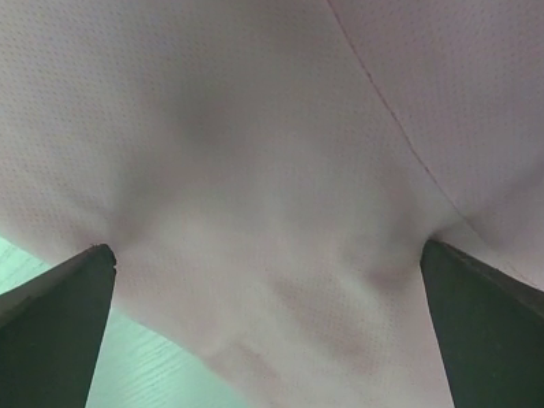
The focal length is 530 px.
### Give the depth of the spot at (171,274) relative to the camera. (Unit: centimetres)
About 16.6 centimetres.

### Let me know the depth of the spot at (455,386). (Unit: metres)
About 0.128 metres.

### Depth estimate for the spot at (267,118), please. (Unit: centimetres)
About 12.2 centimetres.

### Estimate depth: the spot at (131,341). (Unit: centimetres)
About 20.2 centimetres.

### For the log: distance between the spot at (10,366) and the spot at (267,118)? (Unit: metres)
About 0.072 metres.

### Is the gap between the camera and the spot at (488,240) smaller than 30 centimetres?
Yes.

